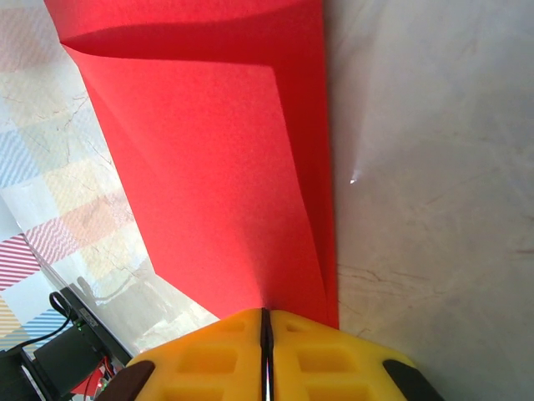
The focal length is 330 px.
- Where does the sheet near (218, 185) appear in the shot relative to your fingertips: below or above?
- In the shot, the sheet near (218, 185) is above the fingertips.
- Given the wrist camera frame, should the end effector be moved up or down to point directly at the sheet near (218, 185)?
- Go up to aim at the sheet near (218, 185).
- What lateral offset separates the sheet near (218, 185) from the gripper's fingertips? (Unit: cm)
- 1.2 cm to the left, more or less.
